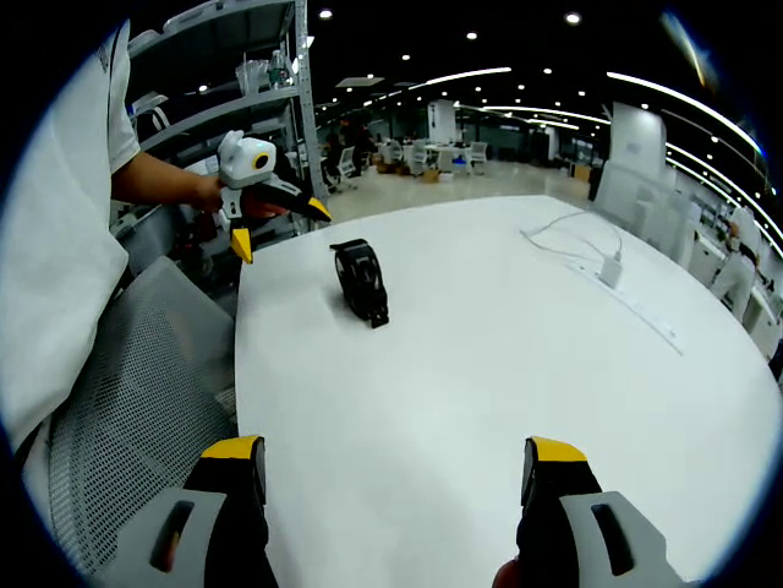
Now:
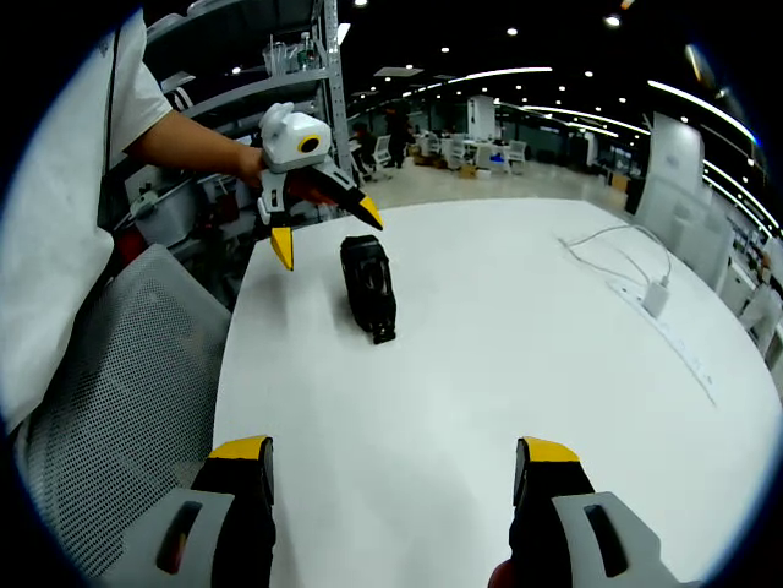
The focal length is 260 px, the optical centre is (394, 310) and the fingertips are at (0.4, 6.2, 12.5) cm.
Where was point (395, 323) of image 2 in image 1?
[388, 310]
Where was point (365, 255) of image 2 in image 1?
[359, 254]
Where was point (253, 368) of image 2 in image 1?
[262, 365]
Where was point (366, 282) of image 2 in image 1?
[362, 276]
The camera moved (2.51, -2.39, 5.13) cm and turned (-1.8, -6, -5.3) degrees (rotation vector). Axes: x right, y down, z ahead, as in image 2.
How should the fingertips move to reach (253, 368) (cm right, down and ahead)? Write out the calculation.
In image 1: (262, 365)
Lens distortion: too large to triangulate
Depth ≈ 24.5 cm
Right of the camera ≈ -15.1 cm
Down from the camera ≈ 6.2 cm
Offset = (right, down, depth) - fingertips = (-15.1, 6.2, 24.5) - (0.4, 6.2, 12.5) = (-15.5, 0.0, 12.0) cm
Between the fingers? no
